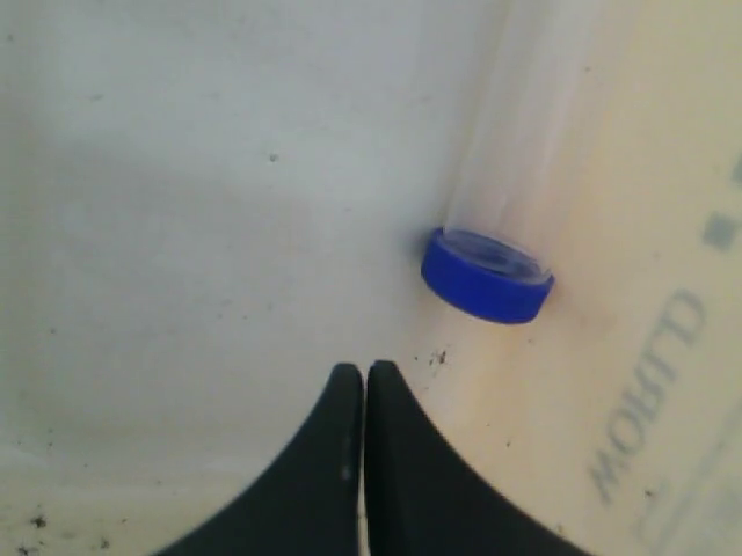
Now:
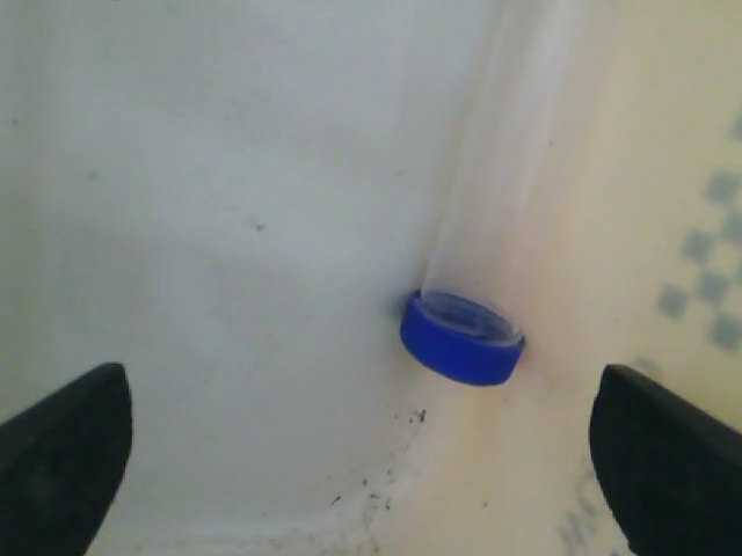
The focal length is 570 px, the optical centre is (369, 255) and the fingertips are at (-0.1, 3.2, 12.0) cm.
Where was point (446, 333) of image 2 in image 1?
[471, 269]
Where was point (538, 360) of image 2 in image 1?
[567, 299]
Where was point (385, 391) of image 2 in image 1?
[405, 330]
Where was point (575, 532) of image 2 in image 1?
[606, 470]
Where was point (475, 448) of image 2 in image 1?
[498, 389]
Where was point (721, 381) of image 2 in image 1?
out of view
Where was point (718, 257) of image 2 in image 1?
out of view
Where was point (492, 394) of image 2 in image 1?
[516, 334]
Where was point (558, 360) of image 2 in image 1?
[589, 298]
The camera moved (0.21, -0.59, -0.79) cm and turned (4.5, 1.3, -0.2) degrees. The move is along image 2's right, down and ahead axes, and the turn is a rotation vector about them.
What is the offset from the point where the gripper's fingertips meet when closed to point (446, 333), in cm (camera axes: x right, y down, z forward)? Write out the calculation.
In image 1: (471, 269)
Lens distortion: small
Corrected for the turn = (471, 269) rotated by (-4.5, -1.3, 0.2) degrees = (458, 314)
Disparity in y = 314 - 333 = -19 px
Pixels from centre = 314 - 255 = 59 px
Depth = (focal length × move down - pixels from centre × move ahead) / disparity = (570 × (-0.59) - 59 × (-0.79)) / (-19) = (-336.3 - (-46.61)) / (-19) = -289.69 / (-19) = 15.2 cm
Right of the camera = (x - centre x) × depth / focal length = (446 - 369) × 15.2 / 570 = 2.1 cm
Down from the camera = (y - centre y) × depth / focal length = (333 - 255) × 15.2 / 570 = 2.1 cm
From the fingertips = (right, down, depth) - fingertips = (2.1, 2.1, 15.2) - (-0.1, 3.2, 12.0) = (2.2, -1.1, 3.2) cm
Between the fingers? no
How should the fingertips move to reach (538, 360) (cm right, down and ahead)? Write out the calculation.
In image 1: (567, 299)
Lens distortion: small
Corrected for the turn = (567, 299) rotated by (-4.5, -1.3, 0.2) degrees = (554, 345)
Disparity in x = 554 - 538 = 16 px
Pixels from centre = 554 - 369 = 185 px
Depth = (focal length × move right - pixels from centre × move ahead) / disparity = (570 × 0.21 - 185 × (-0.79)) / 16 = (119.7 - (-146.15)) / 16 = 265.85 / 16 = 16.6 cm
Right of the camera = (x - centre x) × depth / focal length = (538 - 369) × 16.6 / 570 = 4.9 cm
Down from the camera = (y - centre y) × depth / focal length = (360 - 255) × 16.6 / 570 = 3.1 cm
From the fingertips = (right, down, depth) - fingertips = (4.9, 3.1, 16.6) - (-0.1, 3.2, 12.0) = (5.0, -0.1, 4.6) cm
Between the fingers? no
